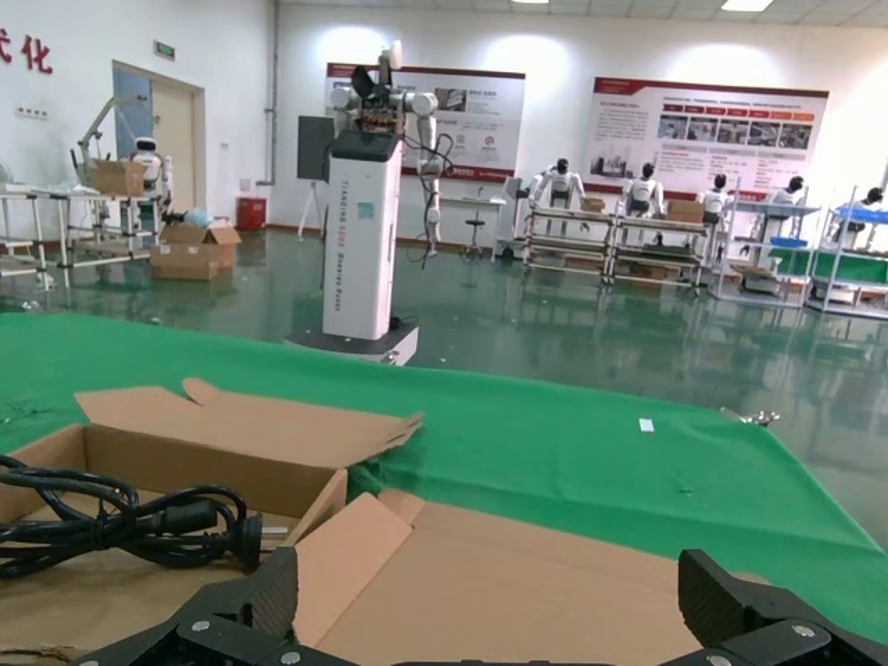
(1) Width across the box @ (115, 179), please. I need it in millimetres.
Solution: Approximately 302 mm
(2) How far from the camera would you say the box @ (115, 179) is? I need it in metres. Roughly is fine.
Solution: Approximately 4.79 m
